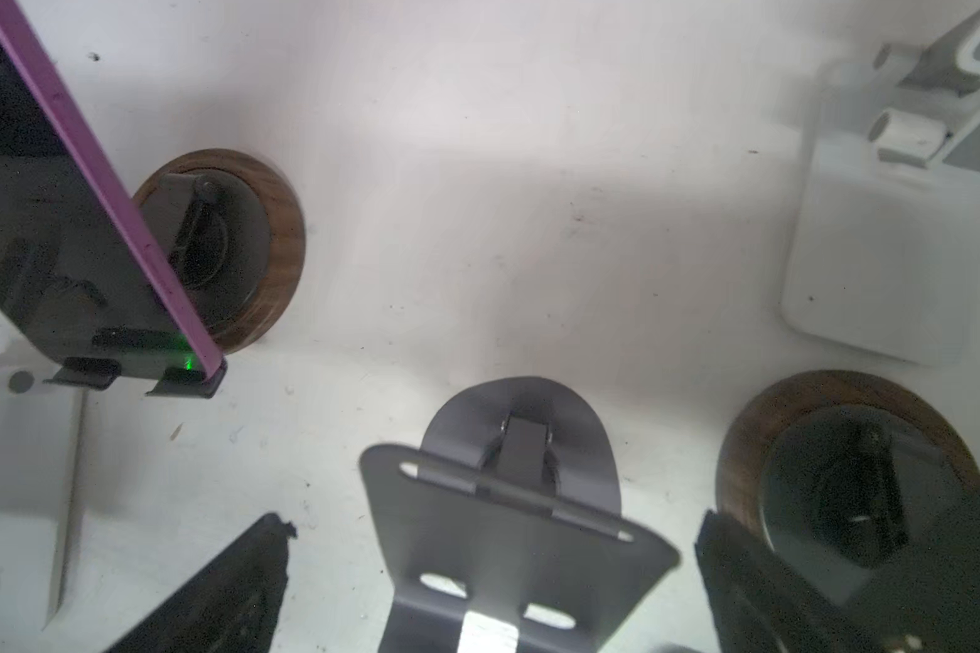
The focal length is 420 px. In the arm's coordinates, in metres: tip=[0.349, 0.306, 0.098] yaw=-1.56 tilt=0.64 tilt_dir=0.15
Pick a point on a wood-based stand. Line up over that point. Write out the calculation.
Wood-based stand: at (282, 235)
Spot straight below the gripper: (498, 535)
Offset right in the picture ≈ -0.108 m
Offset up in the picture ≈ 0.091 m
Picture right, in the arm's axes = (cos(yaw), sin(yaw)) = (cos(-1.56), sin(-1.56)) = (0.011, -1.000)
Picture up, in the arm's axes = (-sin(yaw), cos(yaw)) = (1.000, 0.011)
Move = offset right · picture right + offset up · picture up = -0.108 · (0.011, -1.000) + 0.091 · (1.000, 0.011) = (0.090, 0.109) m
Target = tip + move = (0.349, 0.306) + (0.090, 0.109) = (0.439, 0.415) m
Length of the move = √(0.090² + 0.109²) = 0.141 m
Already lined up (within 0.02 m)? 0.141 ≥ 0.02, so no
